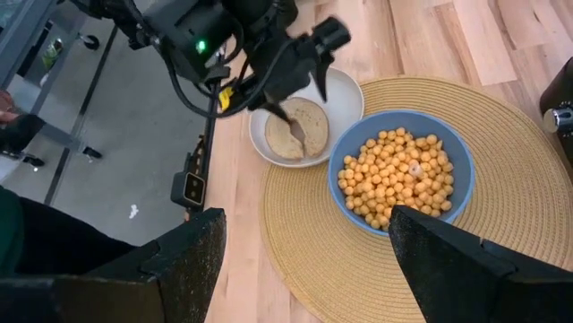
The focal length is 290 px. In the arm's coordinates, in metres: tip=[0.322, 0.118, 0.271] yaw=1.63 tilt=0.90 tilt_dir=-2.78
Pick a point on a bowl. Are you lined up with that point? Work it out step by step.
Bowl: pixel (421, 124)
Where the gripper would land if lowered vertically: (374, 283)
Offset right in the picture ~ 0.083 m
Offset up in the picture ~ 0.168 m
Picture right, in the arm's axes = (cos(yaw), sin(yaw)) = (cos(1.63), sin(1.63)) = (-0.059, 0.998)
Picture up, in the arm's axes = (-sin(yaw), cos(yaw)) = (-0.998, -0.059)
Move = offset right * picture right + offset up * picture up = 0.083 * (-0.059, 0.998) + 0.168 * (-0.998, -0.059) = (-0.173, 0.073) m
New position = tip + move = (0.322, 0.118) + (-0.173, 0.073) = (0.149, 0.191) m
Distance to move = sqrt((-0.173)**2 + 0.073**2) = 0.188 m
Lined up (within 0.02 m)? 0.188 >= 0.02, so no
